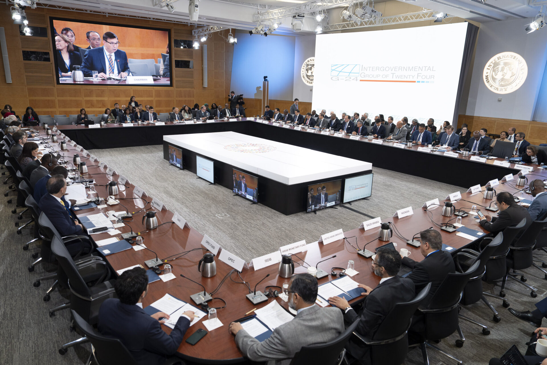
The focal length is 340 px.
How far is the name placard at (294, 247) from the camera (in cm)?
322.5
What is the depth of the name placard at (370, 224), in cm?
387.3
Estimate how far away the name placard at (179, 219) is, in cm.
368.0
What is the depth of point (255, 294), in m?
2.494
